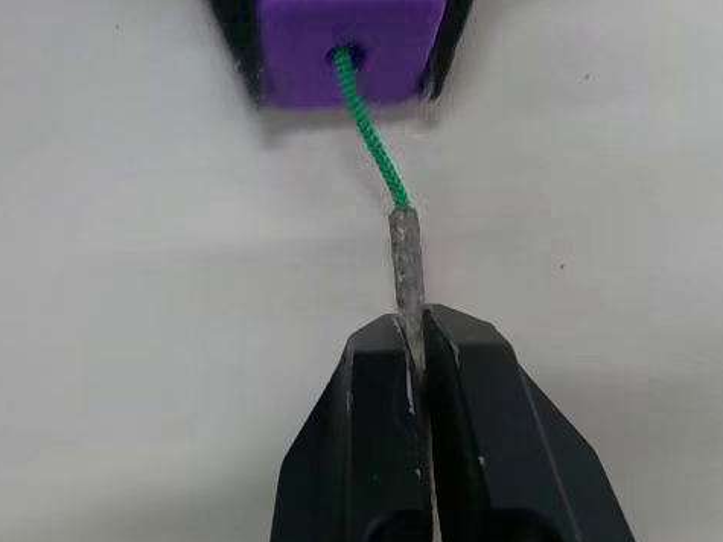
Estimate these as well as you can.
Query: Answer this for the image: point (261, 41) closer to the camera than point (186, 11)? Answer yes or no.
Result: Yes.
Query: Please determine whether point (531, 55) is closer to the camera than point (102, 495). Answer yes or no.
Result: No.
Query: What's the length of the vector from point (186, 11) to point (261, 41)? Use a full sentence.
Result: Going straight from point (186, 11) to point (261, 41) covers 3.9cm.
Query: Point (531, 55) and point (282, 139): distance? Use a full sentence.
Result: The distance from point (531, 55) to point (282, 139) is 5.6cm.
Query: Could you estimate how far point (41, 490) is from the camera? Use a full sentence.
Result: Point (41, 490) is at a depth of 9.6cm.
